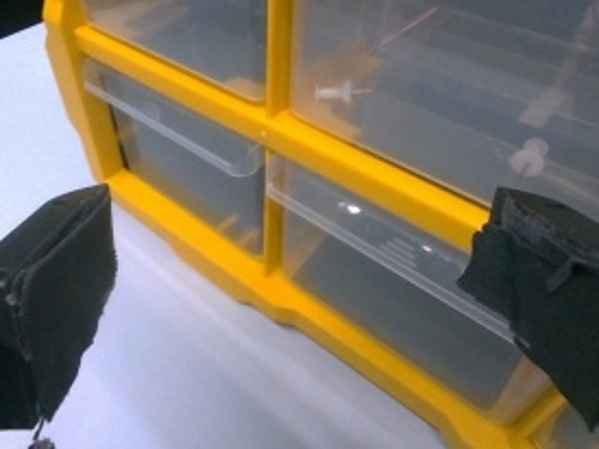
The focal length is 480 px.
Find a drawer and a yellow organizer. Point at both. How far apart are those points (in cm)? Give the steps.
Drawer: pixel (340, 236), depth ≈ 16.4 cm
Yellow organizer: pixel (323, 77), depth ≈ 15.1 cm
Offset in the image plane ≈ 5.3 cm
Depth offset = 16.4 − 15.1 = 1.3 cm
Straight-line distance = √(offset in the image plane² + depth offset²) = √(5.3² + 1.3²) = 5.5 cm
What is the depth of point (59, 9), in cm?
22.1
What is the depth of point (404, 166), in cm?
14.9
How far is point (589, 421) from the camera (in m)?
0.069
